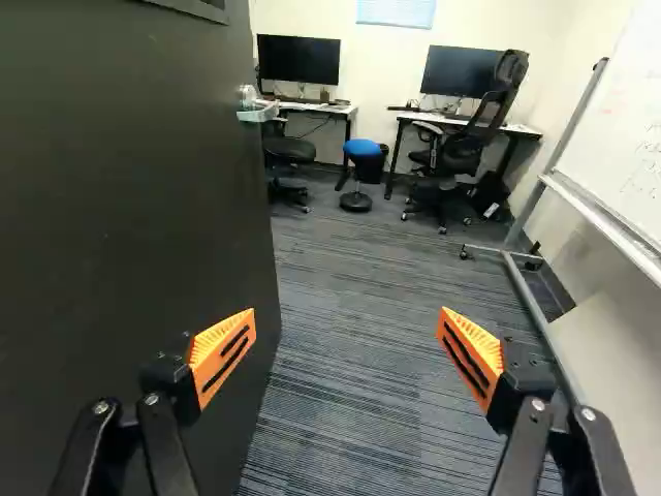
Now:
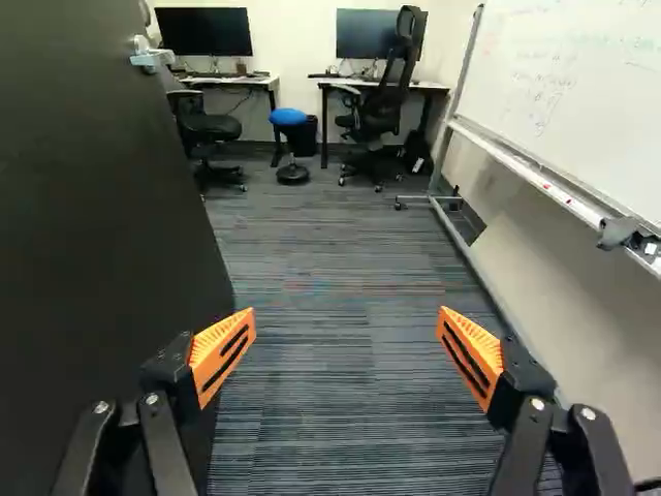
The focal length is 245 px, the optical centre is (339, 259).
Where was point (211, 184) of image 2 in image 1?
[276, 201]
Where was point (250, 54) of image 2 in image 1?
[335, 83]
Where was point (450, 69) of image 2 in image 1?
[545, 115]
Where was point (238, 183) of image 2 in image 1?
[301, 204]
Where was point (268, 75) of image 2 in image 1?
[348, 104]
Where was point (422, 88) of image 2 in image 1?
[510, 131]
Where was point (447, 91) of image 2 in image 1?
[539, 137]
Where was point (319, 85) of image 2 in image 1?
[398, 118]
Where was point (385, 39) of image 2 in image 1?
[477, 79]
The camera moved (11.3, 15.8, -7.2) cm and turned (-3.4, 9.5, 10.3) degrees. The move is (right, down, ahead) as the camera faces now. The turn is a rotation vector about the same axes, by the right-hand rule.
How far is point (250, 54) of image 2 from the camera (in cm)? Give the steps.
In image 1: (335, 83)
Lens distortion: small
With the camera's turn undone = (335, 83) rotated by (3.4, -9.5, -10.3) degrees = (257, 62)
Disparity in y = 62 - 54 = 8 px, too small to triangulate
Estimated depth ≈ 237.4 cm
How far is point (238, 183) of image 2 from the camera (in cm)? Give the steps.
In image 1: (301, 204)
Lens distortion: small
With the camera's turn undone = (301, 204) rotated by (3.4, -9.5, -10.3) degrees = (246, 198)
Disparity in y = 198 - 183 = 15 px
Pixels from centre = 198 - 259 = -61 px
Depth = (focal length × move down - pixels from centre × move ahead) / disparity = (245 × 15.8 - (-61) × (-7.2)) / 15 = (3871 - 439.2) / 15 = 3431.8 / 15 = 228.8 cm
